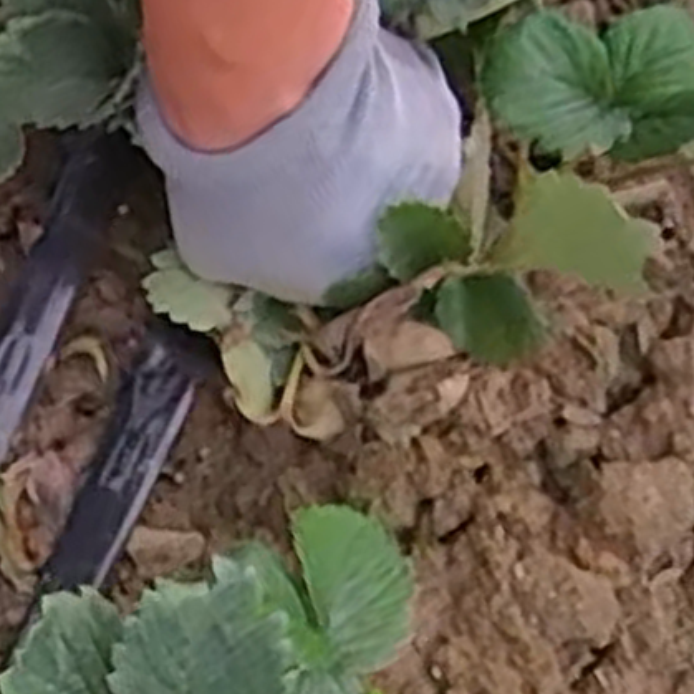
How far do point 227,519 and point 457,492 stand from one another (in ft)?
0.257

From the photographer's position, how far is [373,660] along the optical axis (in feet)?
1.221

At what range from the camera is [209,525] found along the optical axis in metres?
0.427

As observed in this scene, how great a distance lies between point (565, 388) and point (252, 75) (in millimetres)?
173

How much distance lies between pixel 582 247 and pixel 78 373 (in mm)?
173

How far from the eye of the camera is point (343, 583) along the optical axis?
386 millimetres

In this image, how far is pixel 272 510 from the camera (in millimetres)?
421

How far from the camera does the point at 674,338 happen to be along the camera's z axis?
0.470 metres

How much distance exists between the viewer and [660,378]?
0.463m

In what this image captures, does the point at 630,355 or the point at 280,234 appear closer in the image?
the point at 280,234

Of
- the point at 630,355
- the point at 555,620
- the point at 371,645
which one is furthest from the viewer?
the point at 630,355

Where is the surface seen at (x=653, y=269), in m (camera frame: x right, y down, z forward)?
(0.090, -0.023, 0.389)

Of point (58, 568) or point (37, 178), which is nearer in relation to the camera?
point (58, 568)

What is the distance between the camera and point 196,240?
1.360 ft

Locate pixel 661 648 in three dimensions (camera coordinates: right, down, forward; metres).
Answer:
(0.108, 0.104, 0.447)

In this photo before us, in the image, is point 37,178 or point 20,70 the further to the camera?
point 37,178

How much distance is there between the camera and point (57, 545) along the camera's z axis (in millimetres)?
406

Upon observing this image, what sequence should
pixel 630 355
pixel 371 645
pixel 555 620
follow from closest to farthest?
1. pixel 371 645
2. pixel 555 620
3. pixel 630 355

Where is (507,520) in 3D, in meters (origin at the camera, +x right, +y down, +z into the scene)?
(0.054, 0.059, 0.436)

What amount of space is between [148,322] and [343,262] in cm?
8.2

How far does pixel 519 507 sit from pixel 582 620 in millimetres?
42

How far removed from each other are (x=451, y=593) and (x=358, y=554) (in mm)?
53

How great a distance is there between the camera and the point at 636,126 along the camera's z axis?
17.02 inches
